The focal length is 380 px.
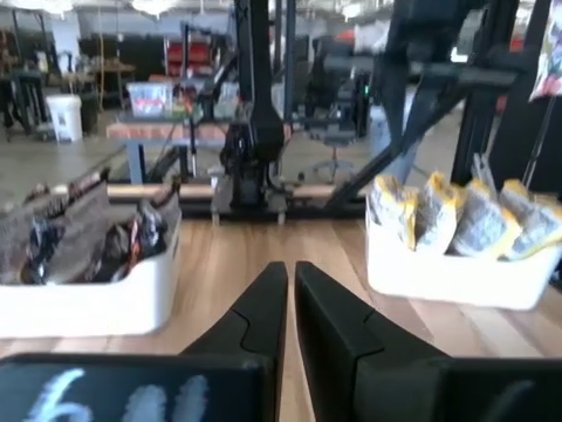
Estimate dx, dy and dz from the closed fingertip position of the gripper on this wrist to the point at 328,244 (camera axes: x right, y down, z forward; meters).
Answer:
(0.065, 0.029, 0.453)

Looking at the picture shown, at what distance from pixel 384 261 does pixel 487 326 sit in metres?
0.12

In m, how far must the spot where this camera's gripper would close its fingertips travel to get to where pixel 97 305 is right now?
0.30

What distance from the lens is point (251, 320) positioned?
0.225 ft

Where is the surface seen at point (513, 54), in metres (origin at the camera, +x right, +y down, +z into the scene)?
(0.203, -0.137, 0.342)

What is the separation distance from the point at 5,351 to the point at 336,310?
1.249 ft

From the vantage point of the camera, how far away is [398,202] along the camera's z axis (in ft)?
1.35

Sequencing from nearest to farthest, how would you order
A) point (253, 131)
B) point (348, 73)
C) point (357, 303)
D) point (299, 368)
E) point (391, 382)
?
point (391, 382) < point (357, 303) < point (299, 368) < point (348, 73) < point (253, 131)

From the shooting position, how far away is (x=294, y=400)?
29.6cm

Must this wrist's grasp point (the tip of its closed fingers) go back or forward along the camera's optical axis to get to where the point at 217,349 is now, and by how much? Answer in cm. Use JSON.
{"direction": "back", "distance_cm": 5.1}

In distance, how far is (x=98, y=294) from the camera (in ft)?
1.10

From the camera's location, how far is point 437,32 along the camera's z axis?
1.126 feet

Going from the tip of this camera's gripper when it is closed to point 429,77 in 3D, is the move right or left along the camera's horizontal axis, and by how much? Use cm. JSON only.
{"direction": "right", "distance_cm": 13.3}

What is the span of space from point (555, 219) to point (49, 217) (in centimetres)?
49.2

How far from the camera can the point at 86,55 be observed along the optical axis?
478.7 cm

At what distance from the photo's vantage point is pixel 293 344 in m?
0.36

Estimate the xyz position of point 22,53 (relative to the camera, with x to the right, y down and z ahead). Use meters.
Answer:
(-3.257, -1.988, 4.568)

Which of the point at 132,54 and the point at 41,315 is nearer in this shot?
the point at 41,315

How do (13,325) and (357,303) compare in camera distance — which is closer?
(357,303)

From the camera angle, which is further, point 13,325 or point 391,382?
point 13,325

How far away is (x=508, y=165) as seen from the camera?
11.618 ft

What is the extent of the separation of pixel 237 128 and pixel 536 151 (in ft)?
11.34

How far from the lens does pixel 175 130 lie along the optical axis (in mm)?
1636

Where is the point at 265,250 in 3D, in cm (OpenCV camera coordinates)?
(-2.3, 5.6, 53.9)

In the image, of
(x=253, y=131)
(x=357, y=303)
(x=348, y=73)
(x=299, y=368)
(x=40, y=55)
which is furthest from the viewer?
(x=40, y=55)

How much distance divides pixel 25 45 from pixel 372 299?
571.9 cm

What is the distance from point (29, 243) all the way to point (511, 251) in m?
0.47
